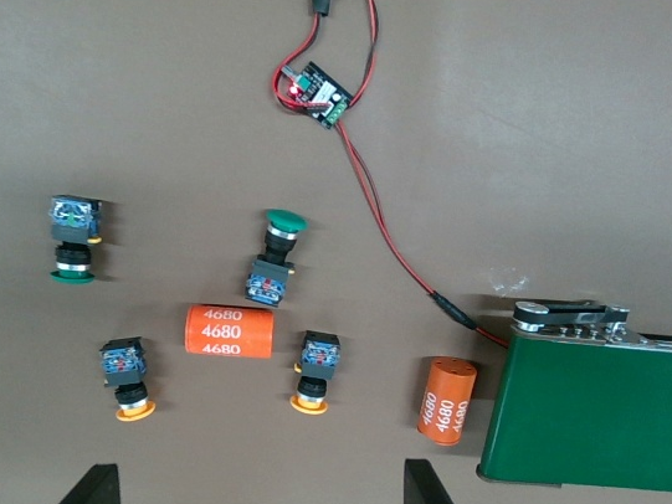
end effector move to the small circuit board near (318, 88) (L/R, U/D, F/B) (inches; positive means right and down and forward): [1.2, -8.4, 10.7]
left or right from the jaws to the orange cylinder near (221, 330): left
the orange cylinder near (221, 330) forward separation from the gripper tips along the gripper's pointing direction (inches): 11.2
